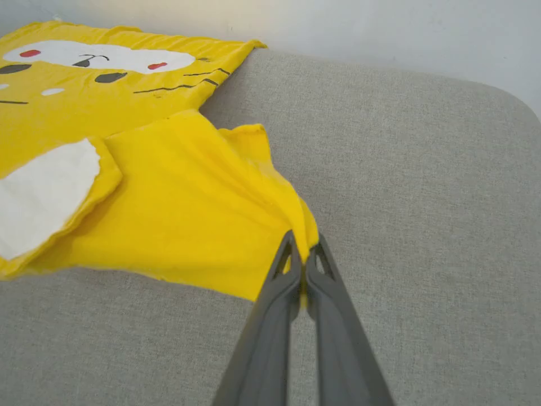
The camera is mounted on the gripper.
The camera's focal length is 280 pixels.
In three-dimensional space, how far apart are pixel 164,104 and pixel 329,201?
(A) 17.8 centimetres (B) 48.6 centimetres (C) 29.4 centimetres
A
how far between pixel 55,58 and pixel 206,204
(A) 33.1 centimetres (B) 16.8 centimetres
A
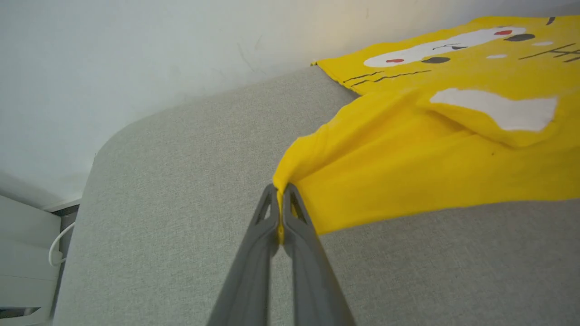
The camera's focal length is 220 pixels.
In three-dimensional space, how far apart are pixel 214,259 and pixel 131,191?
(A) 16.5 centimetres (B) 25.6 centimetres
A
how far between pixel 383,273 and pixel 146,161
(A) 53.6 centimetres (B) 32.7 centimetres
B
